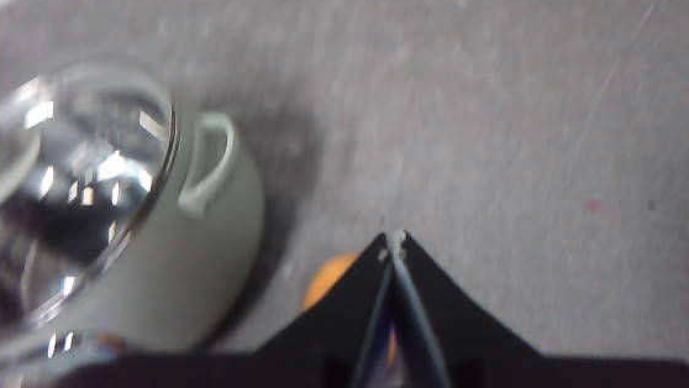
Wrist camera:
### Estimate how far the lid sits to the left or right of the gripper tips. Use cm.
Left by 25.4 cm.

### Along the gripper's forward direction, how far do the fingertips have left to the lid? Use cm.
31.5 cm.

